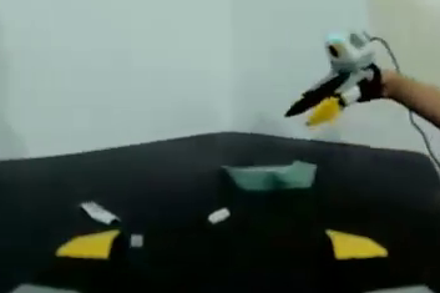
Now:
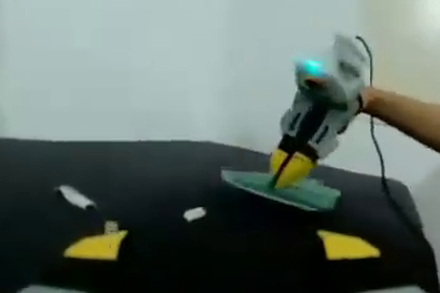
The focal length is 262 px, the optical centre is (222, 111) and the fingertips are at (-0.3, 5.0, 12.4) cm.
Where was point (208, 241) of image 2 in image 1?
[216, 241]
